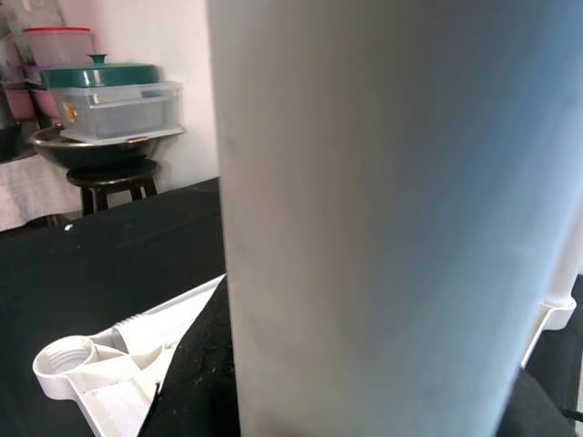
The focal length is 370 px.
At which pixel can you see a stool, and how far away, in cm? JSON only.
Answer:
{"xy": [113, 182], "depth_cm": 83.8}

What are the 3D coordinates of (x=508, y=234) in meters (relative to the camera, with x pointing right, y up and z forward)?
(0.029, -0.002, 0.049)

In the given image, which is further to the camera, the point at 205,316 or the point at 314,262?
the point at 205,316

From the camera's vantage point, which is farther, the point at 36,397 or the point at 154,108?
the point at 154,108

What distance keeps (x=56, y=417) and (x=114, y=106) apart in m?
0.686

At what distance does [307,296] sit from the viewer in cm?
5.5

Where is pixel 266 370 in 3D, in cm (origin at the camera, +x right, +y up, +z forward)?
(-0.4, -2.6, 6.3)

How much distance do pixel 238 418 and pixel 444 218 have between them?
0.049m

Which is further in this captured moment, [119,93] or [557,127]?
[119,93]

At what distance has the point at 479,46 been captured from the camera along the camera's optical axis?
40 mm

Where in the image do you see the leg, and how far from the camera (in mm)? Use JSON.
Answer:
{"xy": [383, 218], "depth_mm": 48}

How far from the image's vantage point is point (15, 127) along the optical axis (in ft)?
3.000

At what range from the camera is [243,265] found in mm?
60

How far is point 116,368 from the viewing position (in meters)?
0.337

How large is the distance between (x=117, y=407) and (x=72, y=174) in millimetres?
671

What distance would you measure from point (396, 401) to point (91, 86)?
924 mm

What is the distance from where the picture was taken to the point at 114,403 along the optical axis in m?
0.316

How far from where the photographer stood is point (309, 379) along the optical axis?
0.199 feet

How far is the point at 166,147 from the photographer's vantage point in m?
0.987
